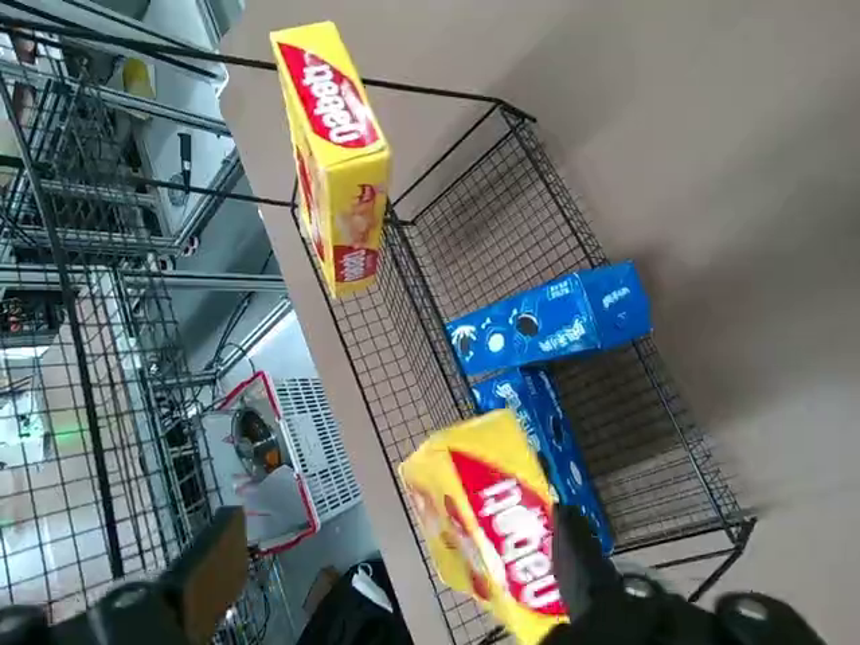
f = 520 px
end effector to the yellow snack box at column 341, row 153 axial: 12.2 centimetres
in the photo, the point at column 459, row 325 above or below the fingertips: above
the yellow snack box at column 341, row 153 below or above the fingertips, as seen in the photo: above
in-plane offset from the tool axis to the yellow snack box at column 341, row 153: 3.7 centimetres left / 12.8 centimetres up
